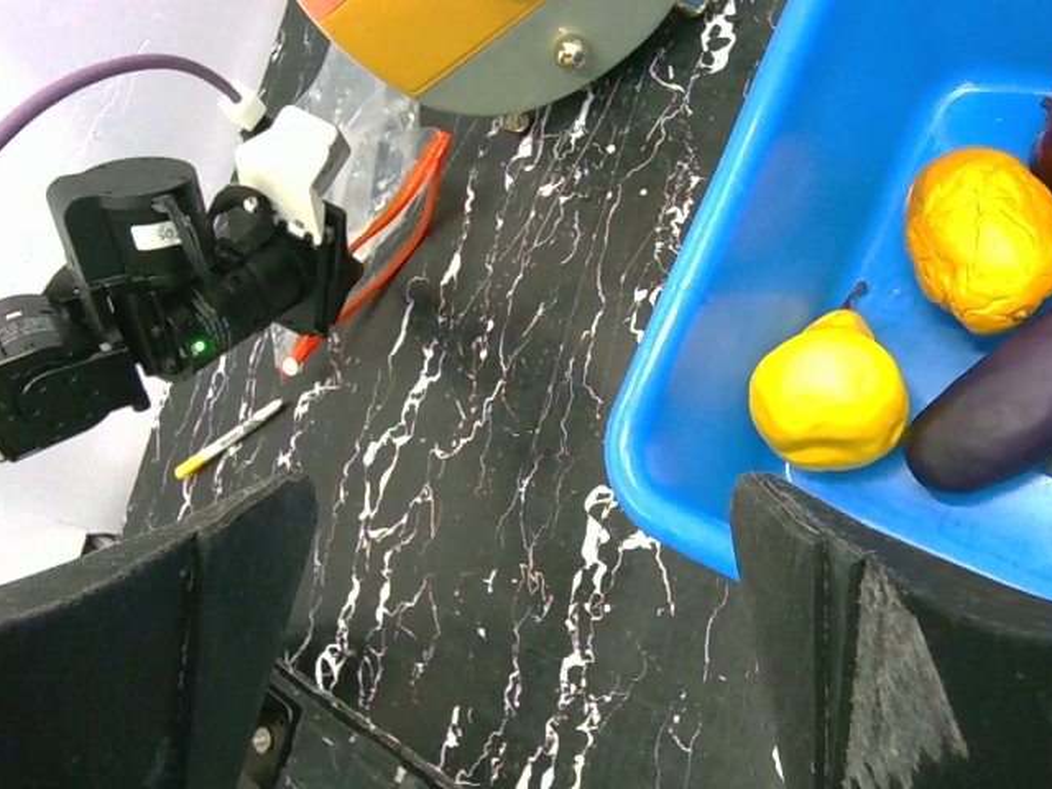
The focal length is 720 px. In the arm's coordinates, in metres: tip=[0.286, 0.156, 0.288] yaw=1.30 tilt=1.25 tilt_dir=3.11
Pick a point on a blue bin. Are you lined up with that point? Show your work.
Blue bin: at (895, 81)
Where the gripper would land if lowered vertically: (833, 562)
Error right in the picture ≈ 0.069 m
Error up in the picture ≈ 0.229 m
Picture right, in the arm's axes = (cos(yaw), sin(yaw)) = (cos(1.30), sin(1.30)) = (0.267, 0.964)
Picture up, in the arm's axes = (-sin(yaw), cos(yaw)) = (-0.964, 0.267)
Move = error right × picture right + error up × picture up = 0.069 × (0.267, 0.964) + 0.229 × (-0.964, 0.267) = (-0.202, 0.128) m
Goal = tip + move = (0.286, 0.156) + (-0.202, 0.128) = (0.084, 0.284) m
Length of the move = √((-0.202)² + 0.128²) = 0.239 m
Lined up (within 0.02 m)? 0.239 ≥ 0.02, so no
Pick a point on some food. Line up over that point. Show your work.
Food: at (992, 247)
Where the gripper would land if lowered vertically: (833, 562)
Error right in the picture ≈ 0.095 m
Error up in the picture ≈ 0.122 m
Picture right, in the arm's axes = (cos(yaw), sin(yaw)) = (cos(1.30), sin(1.30)) = (0.267, 0.964)
Picture up, in the arm's axes = (-sin(yaw), cos(yaw)) = (-0.964, 0.267)
Move = error right × picture right + error up × picture up = 0.095 × (0.267, 0.964) + 0.122 × (-0.964, 0.267) = (-0.092, 0.124) m
Goal = tip + move = (0.286, 0.156) + (-0.092, 0.124) = (0.194, 0.280) m
Length of the move = √((-0.092)² + 0.124²) = 0.154 m
Lined up already (within 0.02 m)? 0.154 ≥ 0.02, so no
